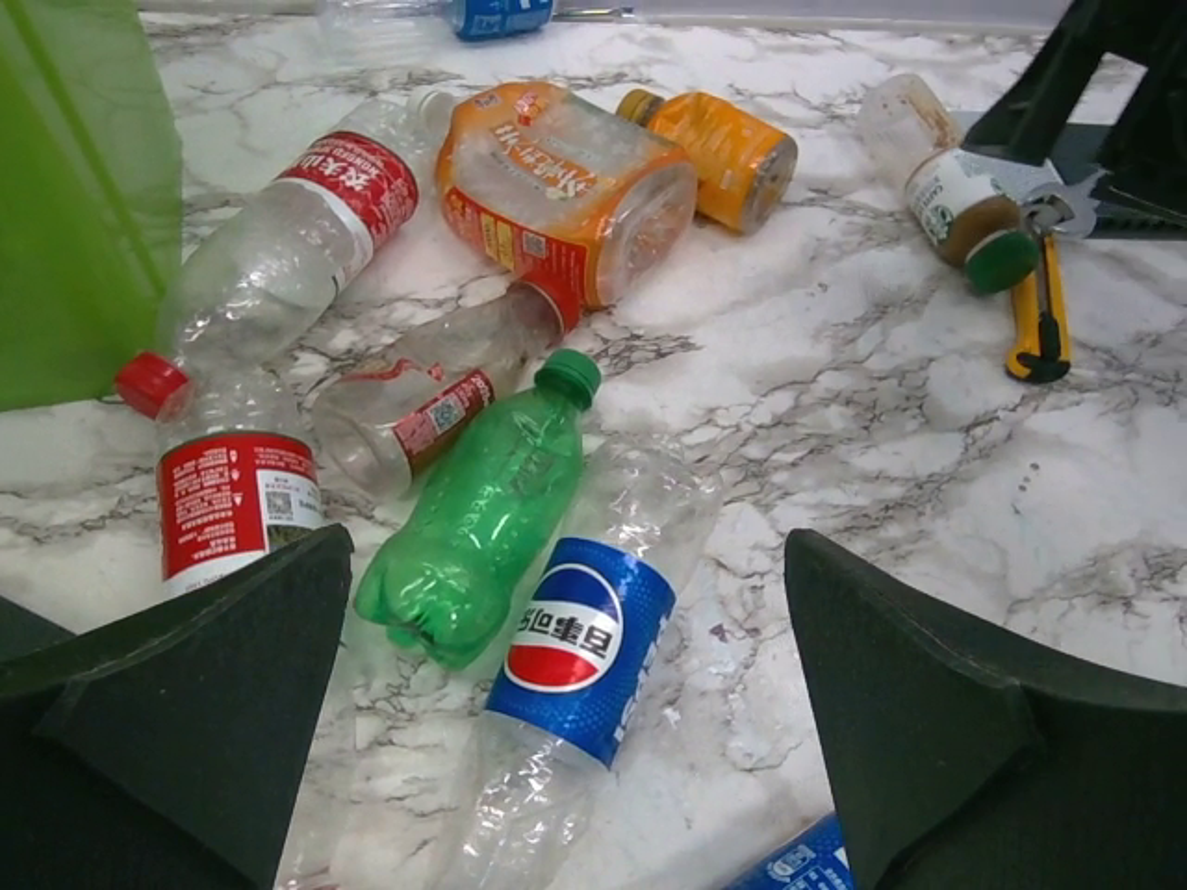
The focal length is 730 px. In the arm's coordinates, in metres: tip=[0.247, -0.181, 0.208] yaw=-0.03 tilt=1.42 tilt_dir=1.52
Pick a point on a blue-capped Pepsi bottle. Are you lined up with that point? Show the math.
Blue-capped Pepsi bottle: at (546, 740)
Where the gripper would land if it went straight down: (523, 697)
Offset right in the image ~ 0.009 m
Offset up in the image ~ -0.014 m
Image right, in the arm's axes = (cos(yaw), sin(yaw)) = (cos(-0.03), sin(-0.03)) = (1.000, -0.030)
Image up, in the arm's axes = (-sin(yaw), cos(yaw)) = (0.030, 1.000)
Move = offset right * image right + offset up * image up = 0.009 * (1.000, -0.030) + (-0.014) * (0.030, 1.000) = (0.009, -0.014) m
Goal = tip + move = (0.247, -0.181) + (0.009, -0.014) = (0.256, -0.195) m
Distance to move = sqrt(0.009**2 + (-0.014)**2) = 0.017 m
Lined up (within 0.02 m)? 0.017 < 0.02, so yes
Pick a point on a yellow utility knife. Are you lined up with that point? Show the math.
Yellow utility knife: at (1041, 356)
Where the gripper would land if it went straight down: (523, 697)
Offset right in the image ~ 0.308 m
Offset up in the image ~ 0.219 m
Image right, in the arm's axes = (cos(yaw), sin(yaw)) = (cos(-0.03), sin(-0.03)) = (1.000, -0.030)
Image up, in the arm's axes = (-sin(yaw), cos(yaw)) = (0.030, 1.000)
Move = offset right * image right + offset up * image up = 0.308 * (1.000, -0.030) + 0.219 * (0.030, 1.000) = (0.315, 0.210) m
Goal = tip + move = (0.247, -0.181) + (0.315, 0.210) = (0.562, 0.029) m
Distance to move = sqrt(0.315**2 + 0.210**2) = 0.379 m
Lined up (within 0.02 m)? 0.379 >= 0.02, so no
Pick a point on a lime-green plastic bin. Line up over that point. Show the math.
Lime-green plastic bin: at (88, 138)
Where the gripper would land if it went straight down: (523, 697)
Offset right in the image ~ -0.185 m
Offset up in the image ~ 0.189 m
Image right, in the arm's axes = (cos(yaw), sin(yaw)) = (cos(-0.03), sin(-0.03)) = (1.000, -0.030)
Image up, in the arm's axes = (-sin(yaw), cos(yaw)) = (0.030, 1.000)
Move = offset right * image right + offset up * image up = -0.185 * (1.000, -0.030) + 0.189 * (0.030, 1.000) = (-0.179, 0.195) m
Goal = tip + move = (0.247, -0.181) + (-0.179, 0.195) = (0.068, 0.014) m
Distance to move = sqrt((-0.179)**2 + 0.195**2) = 0.265 m
Lined up to begin with (within 0.02 m)? 0.265 >= 0.02, so no
